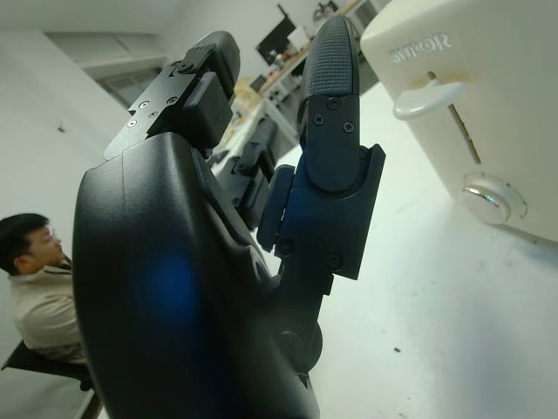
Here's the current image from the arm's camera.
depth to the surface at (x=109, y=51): 2912mm.
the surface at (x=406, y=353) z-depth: 167mm.
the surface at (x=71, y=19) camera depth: 2437mm.
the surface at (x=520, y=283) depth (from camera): 146mm.
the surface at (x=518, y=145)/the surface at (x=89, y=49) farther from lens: The surface at (x=89, y=49).
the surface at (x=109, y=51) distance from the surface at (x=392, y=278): 3769mm.
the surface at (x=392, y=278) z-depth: 211mm.
